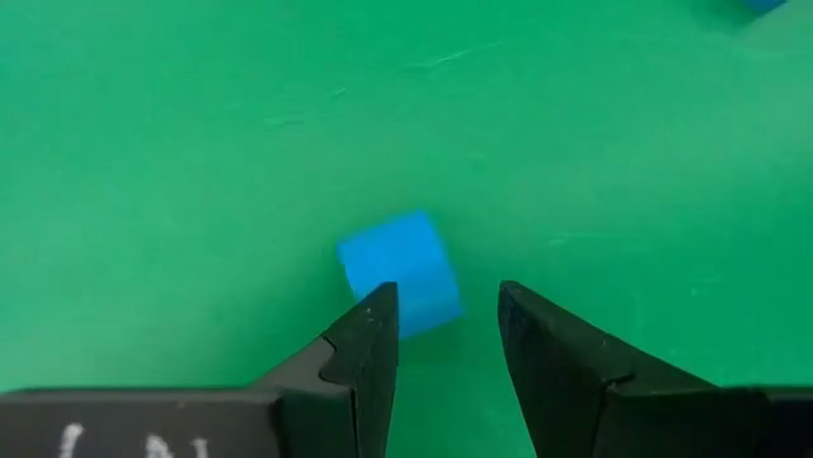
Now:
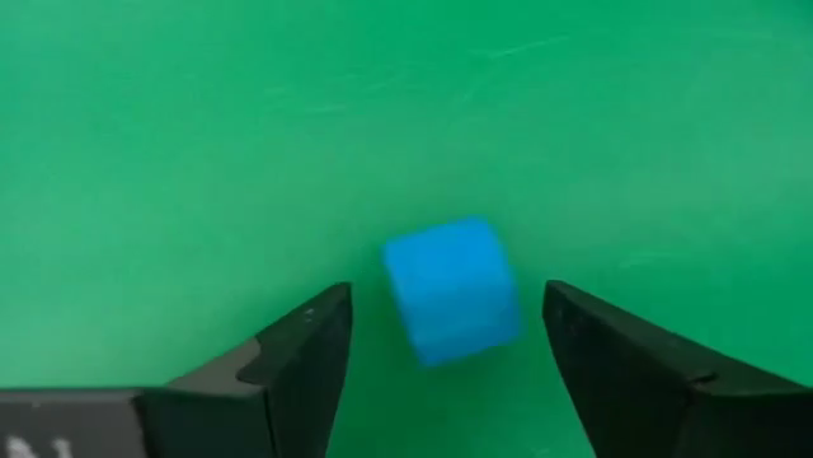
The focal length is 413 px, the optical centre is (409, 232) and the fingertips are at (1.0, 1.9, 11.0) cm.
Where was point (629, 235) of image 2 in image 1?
[550, 219]
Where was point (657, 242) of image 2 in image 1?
[575, 223]
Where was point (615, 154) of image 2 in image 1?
[537, 148]
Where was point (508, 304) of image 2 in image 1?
[449, 286]
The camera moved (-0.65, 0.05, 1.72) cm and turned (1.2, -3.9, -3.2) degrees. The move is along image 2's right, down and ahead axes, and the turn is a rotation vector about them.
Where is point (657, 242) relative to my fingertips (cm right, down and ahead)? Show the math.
In image 1: (575, 223)
Lens distortion: small
Corrected for the turn = (575, 223) rotated by (-1.2, 3.9, 3.2) degrees = (609, 242)
Shift in x = 609 - 657 = -48 px
Pixels from centre = 609 - 409 = 200 px
Depth = (focal length * move right - pixels from centre * move ahead) / shift = (413 * (-0.65) - 200 * 1.72) / (-48) = (-268.45 - 344) / (-48) = -612.45 / (-48) = 12.8 cm
Right of the camera = (x - centre x) * depth / focal length = (657 - 409) * 12.8 / 413 = 7.7 cm
Down from the camera = (y - centre y) * depth / focal length = (242 - 232) * 12.8 / 413 = 0.3 cm
Offset = (right, down, depth) - fingertips = (7.7, 0.3, 12.8) - (1.0, 1.9, 11.0) = (6.7, -1.6, 1.8) cm
Between the fingers? no
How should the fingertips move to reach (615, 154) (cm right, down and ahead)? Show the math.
In image 1: (537, 148)
Lens distortion: small
Corrected for the turn = (537, 148) rotated by (-1.2, 3.9, 3.2) degrees = (572, 163)
Shift in x = 572 - 615 = -43 px
Pixels from centre = 572 - 409 = 163 px
Depth = (focal length * move right - pixels from centre * move ahead) / shift = (413 * (-0.65) - 163 * 1.72) / (-43) = (-268.45 - 280.36) / (-43) = -548.81 / (-43) = 12.8 cm
Right of the camera = (x - centre x) * depth / focal length = (615 - 409) * 12.8 / 413 = 6.4 cm
Down from the camera = (y - centre y) * depth / focal length = (154 - 232) * 12.8 / 413 = -2.4 cm
Offset = (right, down, depth) - fingertips = (6.4, -2.4, 12.8) - (1.0, 1.9, 11.0) = (5.4, -4.3, 1.8) cm
Between the fingers? no
